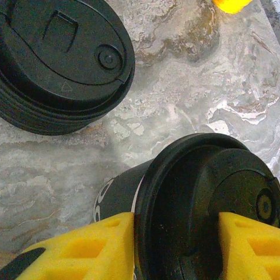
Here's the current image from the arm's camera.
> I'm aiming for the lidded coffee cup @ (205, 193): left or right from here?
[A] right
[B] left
[A] right
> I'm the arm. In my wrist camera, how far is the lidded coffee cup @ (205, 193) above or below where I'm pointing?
1.4 cm up.
